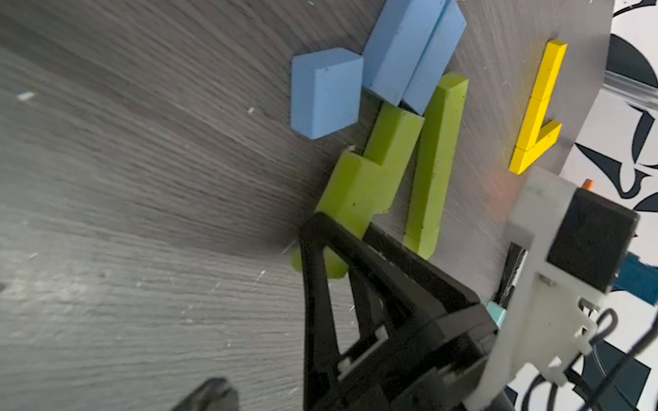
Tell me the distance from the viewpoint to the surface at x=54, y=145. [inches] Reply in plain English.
Seen from the camera, the surface at x=54, y=145 lies at a depth of 5.6 inches.
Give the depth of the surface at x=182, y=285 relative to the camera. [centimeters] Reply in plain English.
The estimated depth of the surface at x=182, y=285 from the camera is 19.9 centimeters.
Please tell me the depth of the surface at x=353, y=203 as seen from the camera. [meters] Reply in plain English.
Along the camera's viewing axis, the surface at x=353, y=203 is 0.231 meters out.
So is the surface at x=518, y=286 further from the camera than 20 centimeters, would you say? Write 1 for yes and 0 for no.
0
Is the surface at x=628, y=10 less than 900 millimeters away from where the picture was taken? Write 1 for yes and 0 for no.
1
